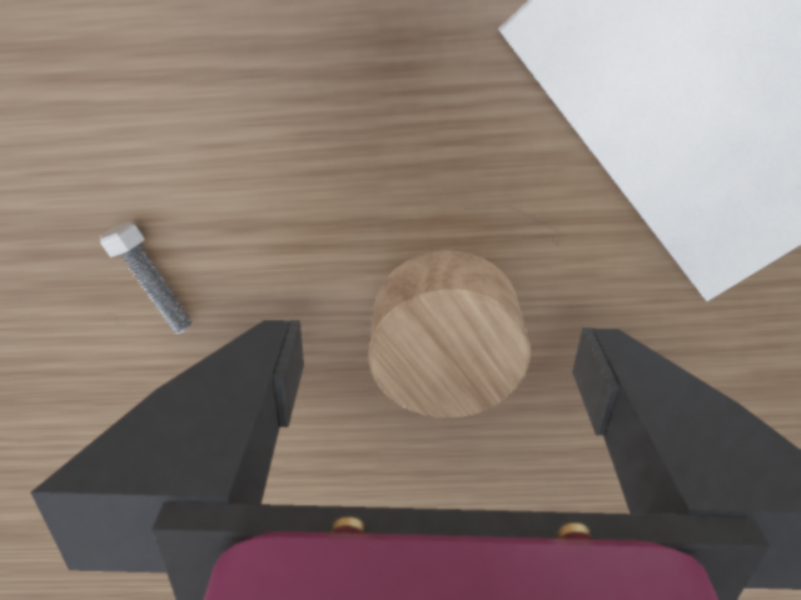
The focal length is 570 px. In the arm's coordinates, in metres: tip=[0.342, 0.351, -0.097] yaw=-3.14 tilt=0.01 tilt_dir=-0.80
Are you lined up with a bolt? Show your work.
Bolt: at (147, 273)
Where the gripper would land: (439, 342)
Gap right in the image ≈ -0.079 m
Gap up in the image ≈ 0.008 m
Image right, in the arm's axes = (cos(yaw), sin(yaw)) = (cos(-3.14), sin(-3.14)) = (-1.000, -0.002)
Image up, in the arm's axes = (-sin(yaw), cos(yaw)) = (0.002, -1.000)
Move = gap right × image right + gap up × image up = -0.079 × (-1.000, -0.002) + 0.008 × (0.002, -1.000) = (0.079, -0.008) m
Target = tip + move = (0.342, 0.351) + (0.079, -0.008) = (0.421, 0.343) m
Distance to move = √(0.079² + (-0.008)²) = 0.079 m
Lined up (within 0.02 m)? 0.079 ≥ 0.02, so no
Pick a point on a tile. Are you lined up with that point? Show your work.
Tile: at (683, 116)
Where the gripper would land: (439, 342)
Gap right in the image ≈ 0.053 m
Gap up in the image ≈ 0.053 m
Image right, in the arm's axes = (cos(yaw), sin(yaw)) = (cos(-3.14), sin(-3.14)) = (-1.000, -0.002)
Image up, in the arm's axes = (-sin(yaw), cos(yaw)) = (0.002, -1.000)
Move = gap right × image right + gap up × image up = 0.053 × (-1.000, -0.002) + 0.053 × (0.002, -1.000) = (-0.053, -0.053) m
Target = tip + move = (0.342, 0.351) + (-0.053, -0.053) = (0.289, 0.298) m
Distance to move = √((-0.053)² + (-0.053)²) = 0.075 m
Lined up (within 0.02 m)? 0.075 ≥ 0.02, so no
